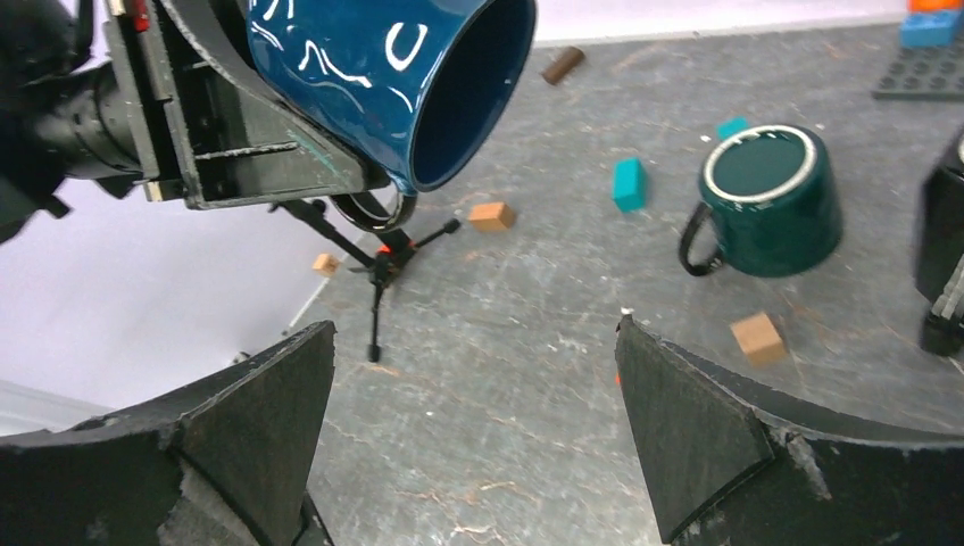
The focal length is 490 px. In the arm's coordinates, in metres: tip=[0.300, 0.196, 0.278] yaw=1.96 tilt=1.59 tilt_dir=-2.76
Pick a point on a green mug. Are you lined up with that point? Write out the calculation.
Green mug: at (773, 199)
Where the gripper would land, going straight down: (704, 521)
Offset right in the image ≈ 0.114 m
Offset up in the image ≈ 0.162 m
Image right, in the arm's axes = (cos(yaw), sin(yaw)) = (cos(1.96), sin(1.96)) = (-0.379, 0.925)
Image up, in the arm's axes = (-sin(yaw), cos(yaw)) = (-0.925, -0.379)
Move = offset right × image right + offset up × image up = 0.114 × (-0.379, 0.925) + 0.162 × (-0.925, -0.379) = (-0.193, 0.044) m
New position = tip + move = (0.300, 0.196) + (-0.193, 0.044) = (0.107, 0.240) m
Length of the move = √((-0.193)² + 0.044²) = 0.198 m
Lined up (within 0.02 m)? 0.198 ≥ 0.02, so no
